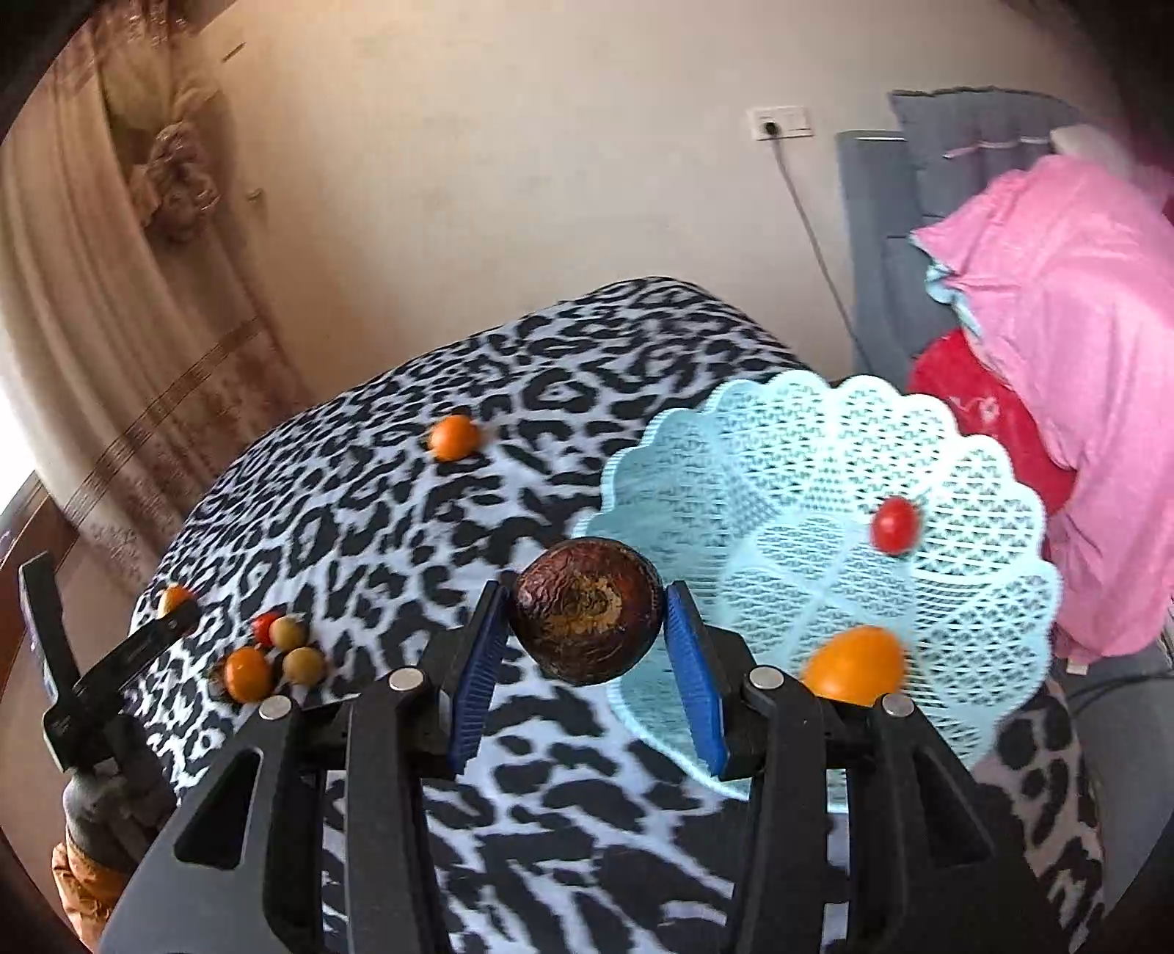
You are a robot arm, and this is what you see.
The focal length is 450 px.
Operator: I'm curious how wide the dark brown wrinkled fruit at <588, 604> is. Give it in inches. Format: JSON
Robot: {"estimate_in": 1.6}
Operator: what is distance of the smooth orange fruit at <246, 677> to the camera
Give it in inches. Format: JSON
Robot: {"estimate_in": 8.9}
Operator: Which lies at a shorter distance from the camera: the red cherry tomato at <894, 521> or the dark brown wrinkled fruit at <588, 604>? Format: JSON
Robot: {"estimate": "dark brown wrinkled fruit"}
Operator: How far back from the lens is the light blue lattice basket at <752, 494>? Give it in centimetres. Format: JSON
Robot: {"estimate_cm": 24.1}
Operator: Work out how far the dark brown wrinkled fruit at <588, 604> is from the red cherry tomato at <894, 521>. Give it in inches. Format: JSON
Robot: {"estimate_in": 6.5}
